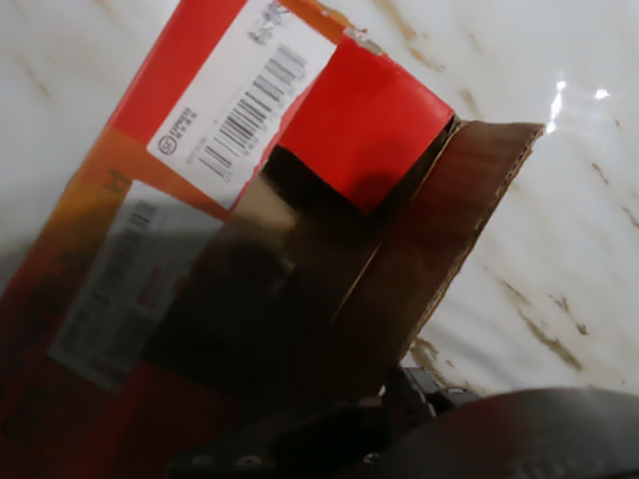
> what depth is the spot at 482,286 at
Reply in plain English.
Judging by eye, the spot at 482,286 is 442mm from the camera.
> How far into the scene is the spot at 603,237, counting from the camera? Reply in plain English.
In this image, the depth of the spot at 603,237 is roughly 455mm.
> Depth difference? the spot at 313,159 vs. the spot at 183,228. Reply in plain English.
Behind the spot at 183,228, at a greater camera distance, sits the spot at 313,159, by 44mm.
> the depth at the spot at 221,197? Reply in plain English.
The depth of the spot at 221,197 is 229mm.
